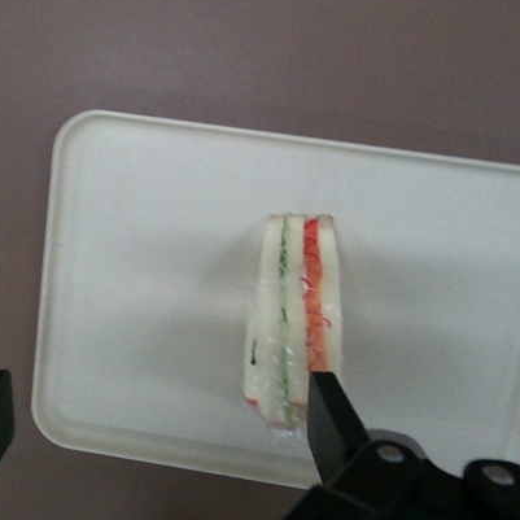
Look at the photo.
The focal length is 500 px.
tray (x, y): [145, 288]
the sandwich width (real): 5.9 centimeters.
